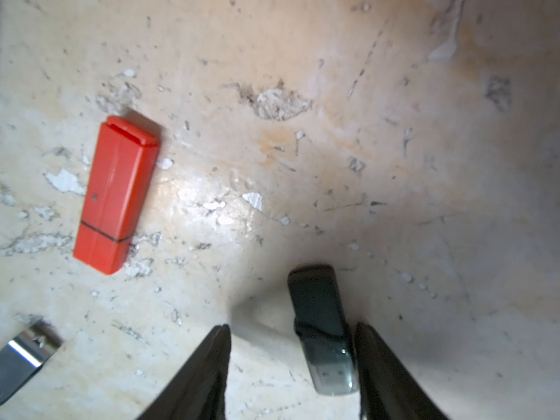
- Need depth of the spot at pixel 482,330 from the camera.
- 8.8 cm
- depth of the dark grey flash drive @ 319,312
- 8.5 cm
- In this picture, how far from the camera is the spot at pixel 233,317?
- 9.9 cm
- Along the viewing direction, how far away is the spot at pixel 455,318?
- 8.7 cm
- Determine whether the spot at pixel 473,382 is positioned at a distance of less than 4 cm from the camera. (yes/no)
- no
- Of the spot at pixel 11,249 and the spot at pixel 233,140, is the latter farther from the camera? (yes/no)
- no
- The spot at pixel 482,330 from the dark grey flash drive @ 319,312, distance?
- 6.2 cm
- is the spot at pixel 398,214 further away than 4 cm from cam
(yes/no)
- yes
